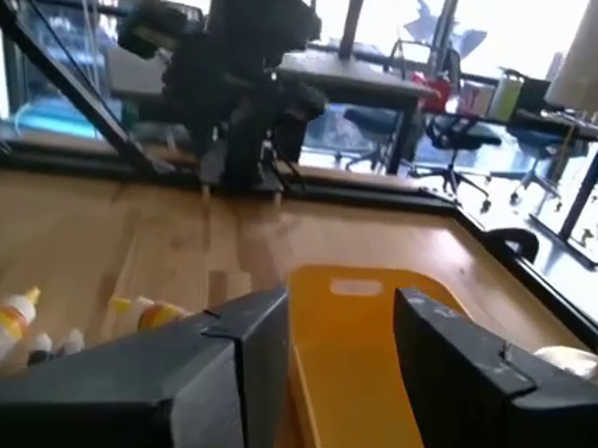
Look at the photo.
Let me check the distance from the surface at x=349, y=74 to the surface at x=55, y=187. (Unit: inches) Just about 31.2 inches.
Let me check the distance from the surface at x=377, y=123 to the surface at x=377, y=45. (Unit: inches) Just about 26.4 inches.
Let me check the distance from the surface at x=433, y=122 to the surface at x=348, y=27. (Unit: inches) Just about 78.0 inches.
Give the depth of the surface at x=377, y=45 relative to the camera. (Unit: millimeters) About 3494 millimeters.
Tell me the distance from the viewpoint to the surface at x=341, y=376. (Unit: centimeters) 38.0 centimeters, roughly.
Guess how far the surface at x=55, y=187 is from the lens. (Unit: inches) I'd estimate 23.5 inches.
